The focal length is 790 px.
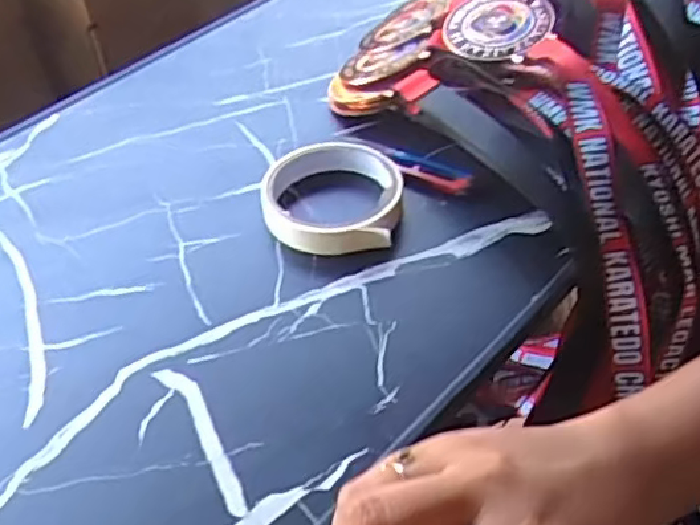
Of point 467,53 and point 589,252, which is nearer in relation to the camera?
point 589,252

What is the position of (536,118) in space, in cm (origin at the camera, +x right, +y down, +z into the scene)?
(12.3, -9.5, 52.2)

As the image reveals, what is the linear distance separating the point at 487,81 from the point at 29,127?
0.337 m

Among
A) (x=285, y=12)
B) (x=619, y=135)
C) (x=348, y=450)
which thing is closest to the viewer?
(x=348, y=450)

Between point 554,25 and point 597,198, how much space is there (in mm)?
137

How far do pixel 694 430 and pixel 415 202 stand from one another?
23.8 centimetres

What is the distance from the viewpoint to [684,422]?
321 millimetres

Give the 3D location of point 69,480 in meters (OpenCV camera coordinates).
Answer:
(-0.134, 0.104, 0.380)

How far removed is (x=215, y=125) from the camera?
58.3cm

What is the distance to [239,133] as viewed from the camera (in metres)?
0.576

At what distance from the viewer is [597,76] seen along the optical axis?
1.659 ft

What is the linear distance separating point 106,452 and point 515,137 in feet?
1.012

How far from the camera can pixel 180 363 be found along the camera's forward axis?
16.83 inches

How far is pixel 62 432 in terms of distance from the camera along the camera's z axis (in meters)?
0.399

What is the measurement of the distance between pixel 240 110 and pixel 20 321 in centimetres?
23.2

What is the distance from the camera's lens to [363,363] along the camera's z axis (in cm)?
41.9

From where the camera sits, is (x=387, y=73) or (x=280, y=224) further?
(x=387, y=73)

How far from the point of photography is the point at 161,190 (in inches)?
20.96

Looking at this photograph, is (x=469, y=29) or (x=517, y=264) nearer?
(x=517, y=264)

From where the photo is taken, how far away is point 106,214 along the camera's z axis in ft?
1.703

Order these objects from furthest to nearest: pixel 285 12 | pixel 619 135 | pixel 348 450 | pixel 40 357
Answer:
pixel 285 12 > pixel 619 135 > pixel 40 357 > pixel 348 450

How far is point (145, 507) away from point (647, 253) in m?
0.319

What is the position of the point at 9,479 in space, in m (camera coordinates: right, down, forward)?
(-0.163, 0.104, 0.382)
